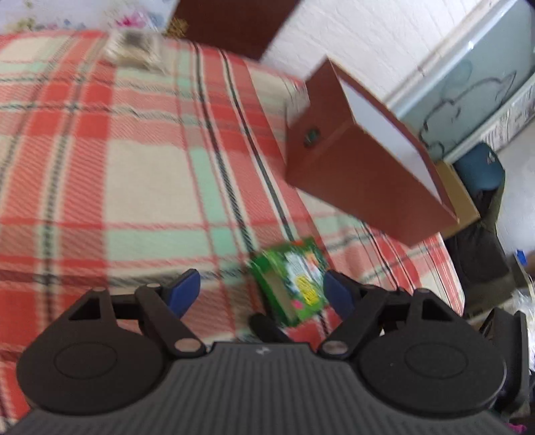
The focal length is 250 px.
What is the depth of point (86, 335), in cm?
5.4
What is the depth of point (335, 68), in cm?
30.3
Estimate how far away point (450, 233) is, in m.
1.031
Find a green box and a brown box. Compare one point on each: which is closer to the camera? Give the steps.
Green box: at (289, 283), depth ~ 17.5 cm
Brown box: at (361, 174), depth ~ 24.1 cm
Comparison: 17.5 < 24.1
Answer: green box
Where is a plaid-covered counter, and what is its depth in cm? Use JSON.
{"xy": [133, 150], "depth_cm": 18.4}
